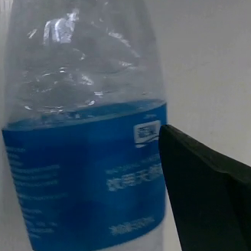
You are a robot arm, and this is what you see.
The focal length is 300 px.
| range to the bottle at (83,140) from gripper tips | 11 mm |
